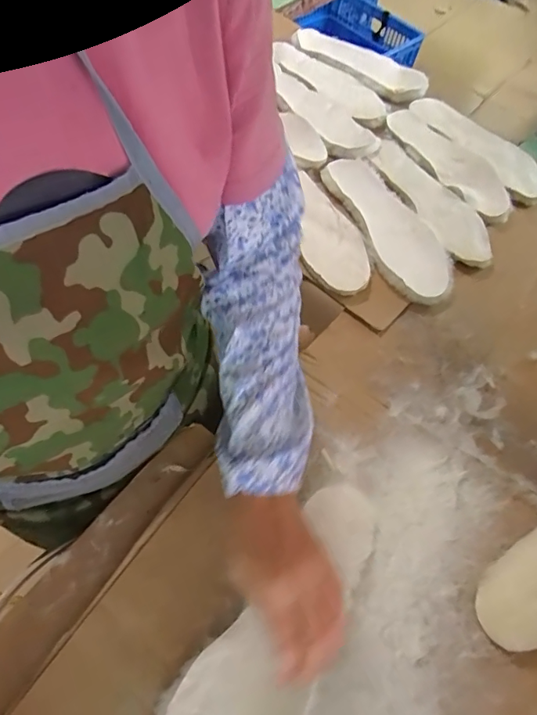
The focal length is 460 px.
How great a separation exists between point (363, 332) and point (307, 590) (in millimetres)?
367

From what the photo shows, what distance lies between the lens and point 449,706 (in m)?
0.386

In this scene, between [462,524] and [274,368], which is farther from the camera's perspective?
[462,524]

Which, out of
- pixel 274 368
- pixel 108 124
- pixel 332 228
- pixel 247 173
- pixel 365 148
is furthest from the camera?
pixel 365 148

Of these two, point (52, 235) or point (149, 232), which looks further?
point (149, 232)

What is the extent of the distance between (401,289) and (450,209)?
0.635 ft

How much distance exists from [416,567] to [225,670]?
196 mm

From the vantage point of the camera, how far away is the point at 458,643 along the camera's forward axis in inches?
16.31

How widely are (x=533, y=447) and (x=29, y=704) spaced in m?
0.576

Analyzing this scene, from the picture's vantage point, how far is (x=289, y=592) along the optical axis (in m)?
0.319

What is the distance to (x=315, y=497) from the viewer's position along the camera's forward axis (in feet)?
1.450

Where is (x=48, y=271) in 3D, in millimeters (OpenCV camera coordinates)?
(-107, -42, 222)

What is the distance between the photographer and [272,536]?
0.333 m

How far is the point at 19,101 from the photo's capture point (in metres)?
0.177

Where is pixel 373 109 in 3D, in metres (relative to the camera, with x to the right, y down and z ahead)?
(0.187, -0.443, 0.816)

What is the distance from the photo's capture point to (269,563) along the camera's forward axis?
322 millimetres

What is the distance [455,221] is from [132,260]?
1.990ft

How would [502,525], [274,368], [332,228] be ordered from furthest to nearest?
[332,228] → [502,525] → [274,368]

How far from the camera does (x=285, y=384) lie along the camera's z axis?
37.5cm

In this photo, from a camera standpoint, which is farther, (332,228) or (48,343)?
(332,228)

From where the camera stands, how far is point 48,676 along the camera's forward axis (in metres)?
0.388

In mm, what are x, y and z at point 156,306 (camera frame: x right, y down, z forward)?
(-65, -30, 266)

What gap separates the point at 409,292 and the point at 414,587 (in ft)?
1.217
